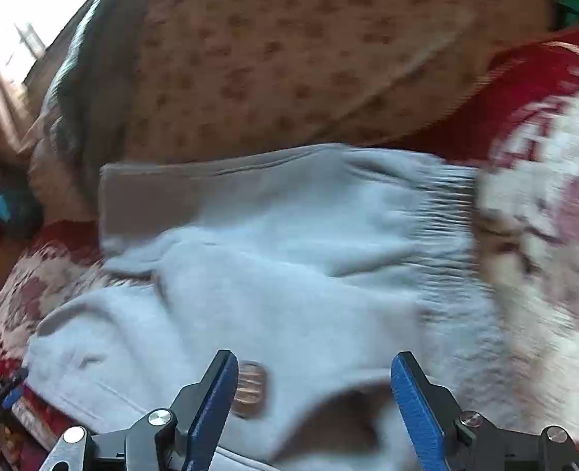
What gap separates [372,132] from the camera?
0.433m

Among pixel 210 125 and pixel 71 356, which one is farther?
pixel 210 125

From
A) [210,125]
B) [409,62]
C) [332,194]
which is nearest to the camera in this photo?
[332,194]

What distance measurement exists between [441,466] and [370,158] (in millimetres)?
277

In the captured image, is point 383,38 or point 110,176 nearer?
point 383,38

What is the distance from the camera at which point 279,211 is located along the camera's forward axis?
0.366 meters

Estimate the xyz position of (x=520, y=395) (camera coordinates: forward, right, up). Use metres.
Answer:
(0.147, 0.156, -0.104)

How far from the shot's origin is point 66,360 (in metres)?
0.354

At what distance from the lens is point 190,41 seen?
1.573 ft

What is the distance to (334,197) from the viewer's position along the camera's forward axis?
316 mm

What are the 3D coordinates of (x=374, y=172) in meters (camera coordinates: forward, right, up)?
(0.290, 0.081, 0.062)

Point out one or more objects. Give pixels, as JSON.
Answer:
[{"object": "small round brown badge", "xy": [250, 390]}]

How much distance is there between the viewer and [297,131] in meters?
0.472

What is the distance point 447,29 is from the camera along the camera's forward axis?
13.44 inches

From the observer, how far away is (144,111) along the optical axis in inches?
22.67

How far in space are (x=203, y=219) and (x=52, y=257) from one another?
1.865ft

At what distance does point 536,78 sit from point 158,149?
644 millimetres

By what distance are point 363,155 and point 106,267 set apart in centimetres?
48.5
